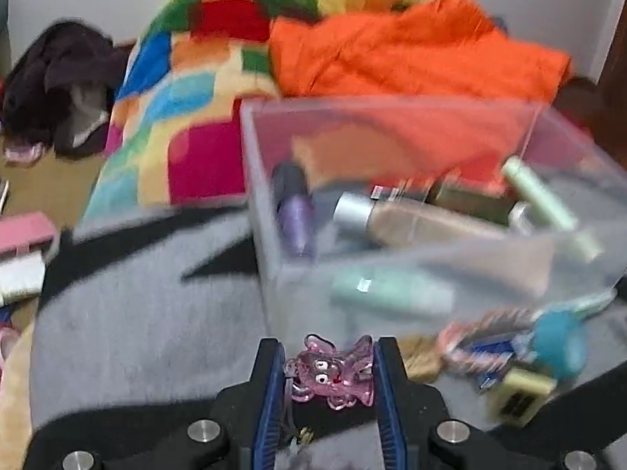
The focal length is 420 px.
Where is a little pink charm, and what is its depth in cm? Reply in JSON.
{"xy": [331, 371], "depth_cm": 12.2}
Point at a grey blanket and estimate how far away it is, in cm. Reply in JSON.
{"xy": [139, 324], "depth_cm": 22.0}
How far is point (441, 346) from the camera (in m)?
0.214
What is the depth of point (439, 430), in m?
0.075
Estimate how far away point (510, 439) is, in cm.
18.4
